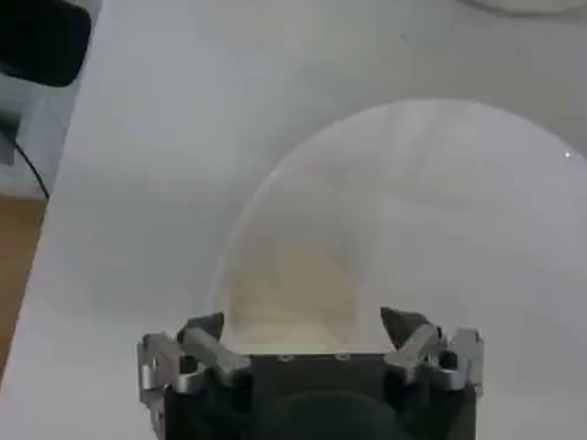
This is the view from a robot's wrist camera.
<question>Which of point (128, 171) or point (4, 32) is the shorter distance from the camera? Answer in JSON.</question>
<answer>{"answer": "point (128, 171)"}</answer>
<question>Would you say point (153, 89) sits under 0.62 metres away from the camera? Answer in JSON.</question>
<answer>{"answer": true}</answer>
<question>How far is point (513, 417) from me, looking through this camera (metres)? Answer in JSON.</question>
<answer>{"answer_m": 0.265}</answer>
<question>Estimate, in the real 3D scene, the distance from point (128, 171) to point (366, 238). Give it in metres. Answer in JSON.</question>
<answer>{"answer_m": 0.167}</answer>
<question>Using depth, how far is point (62, 239) from point (513, 417) (metres)? Answer in JSON.</question>
<answer>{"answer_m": 0.326}</answer>
